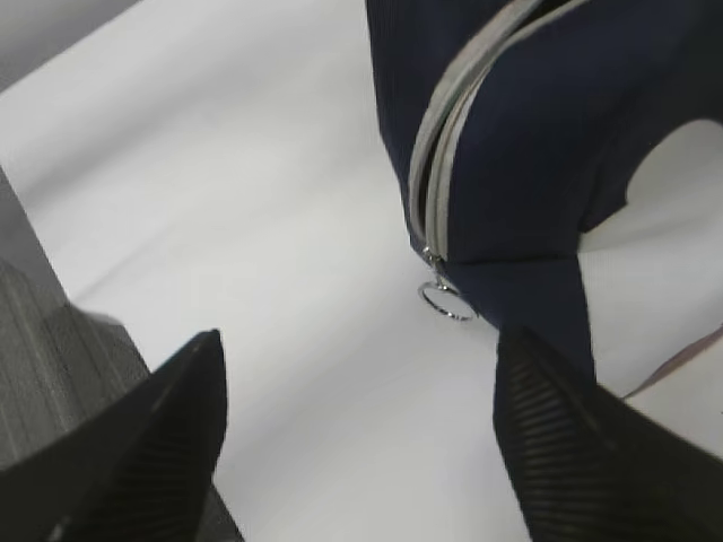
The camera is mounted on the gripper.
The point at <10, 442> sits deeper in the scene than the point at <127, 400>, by 46 in.
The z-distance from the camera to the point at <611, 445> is 3 in.
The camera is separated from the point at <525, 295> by 9 in.
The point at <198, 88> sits 22 in from the camera.
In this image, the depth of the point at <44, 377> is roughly 53 in.
